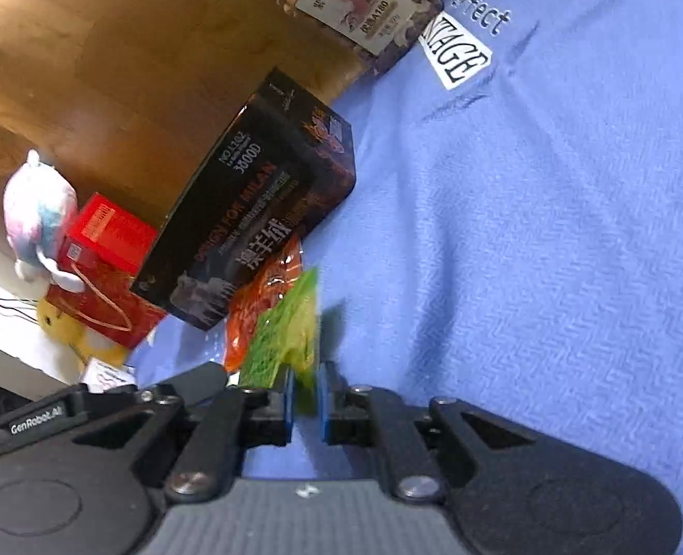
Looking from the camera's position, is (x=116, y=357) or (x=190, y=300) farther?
(x=116, y=357)

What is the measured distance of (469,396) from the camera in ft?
0.339

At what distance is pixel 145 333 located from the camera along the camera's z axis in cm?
54.2

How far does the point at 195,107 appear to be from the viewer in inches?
16.47

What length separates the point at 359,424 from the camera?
0.090 meters

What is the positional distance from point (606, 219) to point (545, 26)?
11.4cm

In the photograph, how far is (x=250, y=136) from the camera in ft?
0.681

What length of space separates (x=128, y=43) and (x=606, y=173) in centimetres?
47.1

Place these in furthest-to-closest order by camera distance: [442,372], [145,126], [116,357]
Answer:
[116,357] > [145,126] > [442,372]

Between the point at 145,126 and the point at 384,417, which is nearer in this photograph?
the point at 384,417

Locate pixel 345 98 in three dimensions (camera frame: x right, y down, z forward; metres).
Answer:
(0.007, -0.180, 0.362)

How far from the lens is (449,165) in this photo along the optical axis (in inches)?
6.04

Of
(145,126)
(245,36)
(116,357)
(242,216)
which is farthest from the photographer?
(116,357)

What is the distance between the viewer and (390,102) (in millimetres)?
249

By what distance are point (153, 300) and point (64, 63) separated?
0.348 meters

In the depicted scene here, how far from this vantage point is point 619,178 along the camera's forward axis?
0.292 feet

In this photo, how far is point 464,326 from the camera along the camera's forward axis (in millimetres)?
116

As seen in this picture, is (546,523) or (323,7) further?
(323,7)

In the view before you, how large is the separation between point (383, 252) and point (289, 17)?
32.8 cm

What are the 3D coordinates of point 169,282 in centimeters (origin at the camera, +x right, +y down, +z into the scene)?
(-13.5, 0.4, 28.4)

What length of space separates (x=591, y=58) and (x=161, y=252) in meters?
0.286

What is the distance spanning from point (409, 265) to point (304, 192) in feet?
0.359

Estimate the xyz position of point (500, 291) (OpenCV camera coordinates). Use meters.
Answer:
(0.049, 0.004, 0.111)
